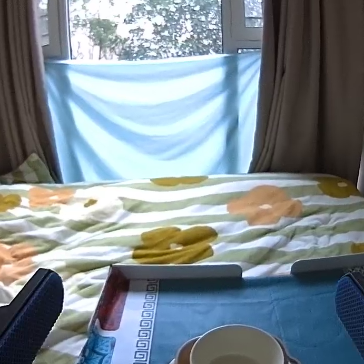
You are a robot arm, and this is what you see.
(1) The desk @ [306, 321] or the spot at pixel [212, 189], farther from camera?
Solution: spot at pixel [212, 189]
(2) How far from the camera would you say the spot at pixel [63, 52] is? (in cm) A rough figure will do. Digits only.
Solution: 157
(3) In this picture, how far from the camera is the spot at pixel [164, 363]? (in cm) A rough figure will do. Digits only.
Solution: 44
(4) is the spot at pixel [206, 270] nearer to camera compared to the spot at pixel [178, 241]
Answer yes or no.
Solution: Yes.
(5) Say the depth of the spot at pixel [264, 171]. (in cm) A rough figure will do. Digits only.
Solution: 159
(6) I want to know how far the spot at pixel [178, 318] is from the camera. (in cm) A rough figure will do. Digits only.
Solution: 54
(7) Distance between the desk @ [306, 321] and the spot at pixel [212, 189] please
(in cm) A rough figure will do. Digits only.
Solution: 89
